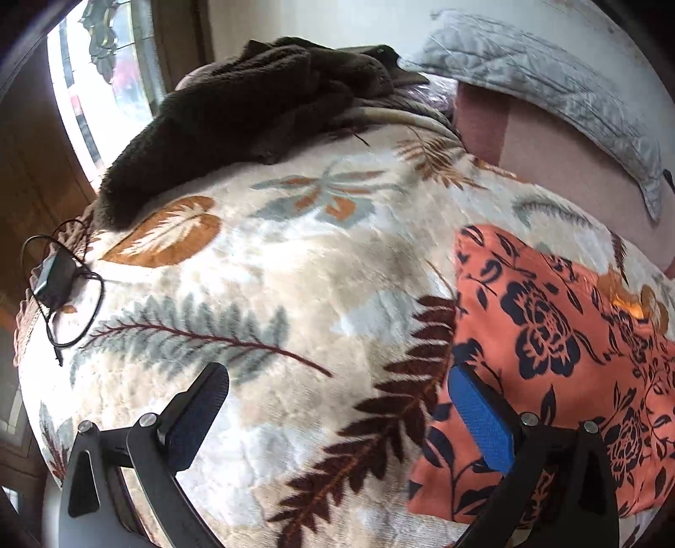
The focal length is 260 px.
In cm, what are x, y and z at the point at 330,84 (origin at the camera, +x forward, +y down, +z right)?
(35.3, -36.7, -1.0)

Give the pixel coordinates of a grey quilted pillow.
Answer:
(549, 84)

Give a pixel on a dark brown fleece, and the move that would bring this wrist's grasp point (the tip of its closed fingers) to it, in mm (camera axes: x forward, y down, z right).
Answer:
(253, 106), offset (144, -286, -112)

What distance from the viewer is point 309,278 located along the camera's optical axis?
177mm

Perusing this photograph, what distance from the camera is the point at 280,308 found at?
0.570ft

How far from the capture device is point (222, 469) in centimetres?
11.1

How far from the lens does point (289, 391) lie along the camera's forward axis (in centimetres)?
14.1

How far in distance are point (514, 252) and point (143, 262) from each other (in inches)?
13.57

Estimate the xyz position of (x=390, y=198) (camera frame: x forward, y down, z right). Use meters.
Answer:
(0.245, -0.092, 0.054)

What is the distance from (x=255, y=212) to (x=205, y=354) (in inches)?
5.91

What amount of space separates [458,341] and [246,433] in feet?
0.460

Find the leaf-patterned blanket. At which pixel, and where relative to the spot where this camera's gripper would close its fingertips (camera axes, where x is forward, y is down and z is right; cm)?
(295,270), offset (5.3, -4.9, -2.9)

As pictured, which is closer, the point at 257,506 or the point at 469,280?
the point at 257,506

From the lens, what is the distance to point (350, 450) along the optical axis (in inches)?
4.81

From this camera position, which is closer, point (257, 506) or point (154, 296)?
point (257, 506)

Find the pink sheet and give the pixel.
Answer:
(570, 169)

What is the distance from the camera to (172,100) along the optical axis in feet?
0.672

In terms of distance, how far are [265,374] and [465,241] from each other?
18.5cm

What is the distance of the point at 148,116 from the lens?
0.517 metres

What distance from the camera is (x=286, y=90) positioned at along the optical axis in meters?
0.288
